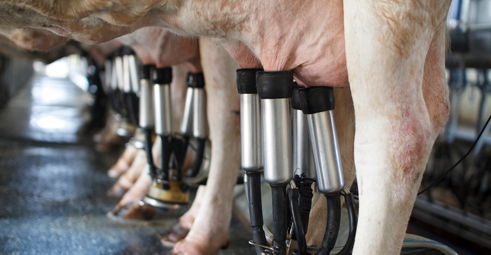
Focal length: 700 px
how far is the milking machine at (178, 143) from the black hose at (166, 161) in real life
Around 7 cm

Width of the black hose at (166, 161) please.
Around 2 cm

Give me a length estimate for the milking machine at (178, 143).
Around 32 cm

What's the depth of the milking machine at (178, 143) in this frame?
Around 168 cm

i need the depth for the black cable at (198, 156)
Around 161 cm

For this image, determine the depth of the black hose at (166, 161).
Around 164 cm

